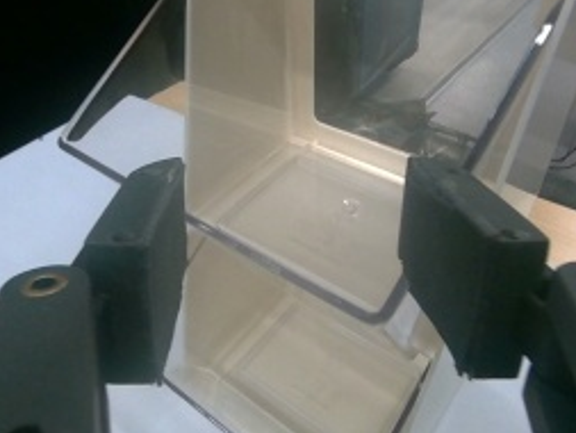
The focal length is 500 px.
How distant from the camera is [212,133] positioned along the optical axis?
0.228 m

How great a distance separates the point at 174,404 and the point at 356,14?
0.817 ft

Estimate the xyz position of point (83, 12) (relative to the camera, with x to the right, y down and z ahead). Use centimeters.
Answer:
(-39.5, -39.2, 91.5)

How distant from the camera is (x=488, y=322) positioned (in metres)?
0.081

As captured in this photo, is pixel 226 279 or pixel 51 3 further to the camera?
pixel 51 3

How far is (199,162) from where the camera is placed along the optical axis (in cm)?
22.6

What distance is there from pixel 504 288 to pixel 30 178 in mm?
507

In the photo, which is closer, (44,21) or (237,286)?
(237,286)

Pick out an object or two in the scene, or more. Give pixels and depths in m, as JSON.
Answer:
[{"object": "box", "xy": [347, 133], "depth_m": 0.275}]

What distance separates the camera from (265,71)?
0.245m

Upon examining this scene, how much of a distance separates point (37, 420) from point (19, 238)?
1.407ft

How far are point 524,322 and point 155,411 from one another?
276 millimetres

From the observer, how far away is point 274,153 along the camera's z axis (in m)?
0.275

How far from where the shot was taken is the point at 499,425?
11.78 inches

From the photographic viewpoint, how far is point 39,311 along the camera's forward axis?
64mm

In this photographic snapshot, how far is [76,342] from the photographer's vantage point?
6.0cm

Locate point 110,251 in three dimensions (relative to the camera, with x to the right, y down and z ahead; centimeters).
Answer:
(-2.7, 0.5, 7.3)

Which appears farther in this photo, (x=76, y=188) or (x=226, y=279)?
(x=76, y=188)
